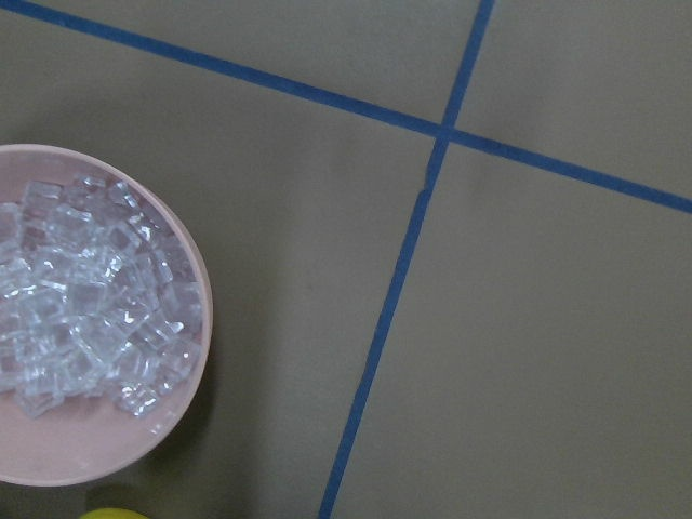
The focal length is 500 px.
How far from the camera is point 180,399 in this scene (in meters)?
0.307

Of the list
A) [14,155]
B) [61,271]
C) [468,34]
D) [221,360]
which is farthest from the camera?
[221,360]

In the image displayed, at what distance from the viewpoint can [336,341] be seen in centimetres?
38.7

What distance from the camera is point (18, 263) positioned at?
0.327 m

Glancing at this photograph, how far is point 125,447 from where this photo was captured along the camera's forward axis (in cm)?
31.3

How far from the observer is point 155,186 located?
1.229 ft

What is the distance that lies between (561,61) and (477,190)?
111 mm

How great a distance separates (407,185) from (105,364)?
244mm

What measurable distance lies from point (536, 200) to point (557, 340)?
109mm

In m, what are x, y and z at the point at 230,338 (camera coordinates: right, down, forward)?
(-0.090, 0.063, 0.387)

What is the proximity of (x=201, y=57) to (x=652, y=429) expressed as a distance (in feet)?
1.474

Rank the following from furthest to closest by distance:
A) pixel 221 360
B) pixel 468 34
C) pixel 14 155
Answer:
pixel 221 360 > pixel 468 34 > pixel 14 155

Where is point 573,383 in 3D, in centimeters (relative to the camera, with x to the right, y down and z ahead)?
(17.7, 9.8, 39.1)

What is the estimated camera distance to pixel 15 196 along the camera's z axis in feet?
1.078

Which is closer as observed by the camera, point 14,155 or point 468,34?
point 14,155

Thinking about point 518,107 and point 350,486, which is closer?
point 518,107

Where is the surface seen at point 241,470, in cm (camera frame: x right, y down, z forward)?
(-8.4, 17.0, 39.8)

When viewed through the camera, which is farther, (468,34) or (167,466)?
(167,466)

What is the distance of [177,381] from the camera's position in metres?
0.328

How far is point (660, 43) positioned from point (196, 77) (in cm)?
34.0

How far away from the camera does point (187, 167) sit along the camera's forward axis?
37.3 cm

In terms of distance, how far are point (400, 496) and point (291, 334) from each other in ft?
0.520

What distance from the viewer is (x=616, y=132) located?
370 mm
